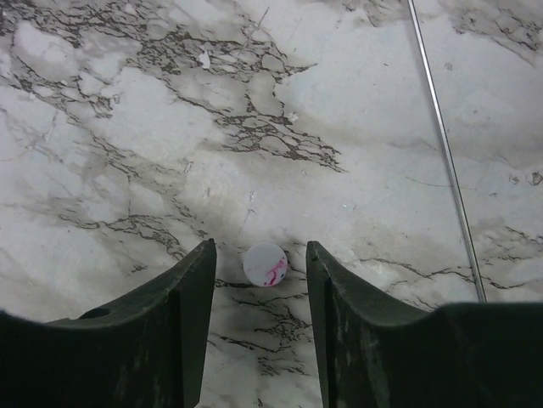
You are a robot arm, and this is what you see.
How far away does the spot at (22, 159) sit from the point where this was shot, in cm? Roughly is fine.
About 17 cm.
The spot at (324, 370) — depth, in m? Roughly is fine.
About 0.10 m.
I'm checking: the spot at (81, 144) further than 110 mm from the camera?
Yes.
